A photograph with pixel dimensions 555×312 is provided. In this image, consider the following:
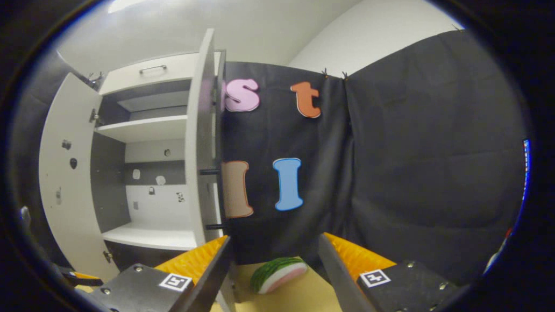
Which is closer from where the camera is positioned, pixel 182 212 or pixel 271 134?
pixel 182 212

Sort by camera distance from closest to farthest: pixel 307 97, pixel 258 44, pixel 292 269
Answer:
pixel 292 269 → pixel 307 97 → pixel 258 44

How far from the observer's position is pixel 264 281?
1.751ft

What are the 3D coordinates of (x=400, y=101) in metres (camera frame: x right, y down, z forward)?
(0.694, -0.361, 0.743)

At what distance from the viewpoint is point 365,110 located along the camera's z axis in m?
1.001

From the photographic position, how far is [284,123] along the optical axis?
0.961m

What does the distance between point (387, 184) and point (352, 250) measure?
2.962ft

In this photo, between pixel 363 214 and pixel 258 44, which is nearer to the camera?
pixel 363 214

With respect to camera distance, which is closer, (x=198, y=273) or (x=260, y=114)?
(x=198, y=273)

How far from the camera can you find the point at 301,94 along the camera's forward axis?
3.394 ft

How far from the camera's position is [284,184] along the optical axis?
91.9 cm

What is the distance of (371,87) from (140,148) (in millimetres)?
1394

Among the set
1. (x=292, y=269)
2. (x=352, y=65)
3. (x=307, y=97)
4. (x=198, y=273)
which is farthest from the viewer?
(x=352, y=65)

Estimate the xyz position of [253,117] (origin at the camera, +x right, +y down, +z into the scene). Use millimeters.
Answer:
(-131, -242, 909)

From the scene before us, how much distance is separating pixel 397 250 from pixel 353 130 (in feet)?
2.998

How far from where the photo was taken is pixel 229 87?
88.1 centimetres

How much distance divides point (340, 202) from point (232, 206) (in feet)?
2.136

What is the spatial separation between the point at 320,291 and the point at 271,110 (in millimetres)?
1091

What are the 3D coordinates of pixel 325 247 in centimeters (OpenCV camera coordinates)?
(4.1, 8.6, 12.1)

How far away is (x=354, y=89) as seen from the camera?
3.584ft

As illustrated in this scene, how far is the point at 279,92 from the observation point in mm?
988

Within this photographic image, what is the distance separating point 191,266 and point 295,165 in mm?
885

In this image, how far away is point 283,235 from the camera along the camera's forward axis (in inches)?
34.88
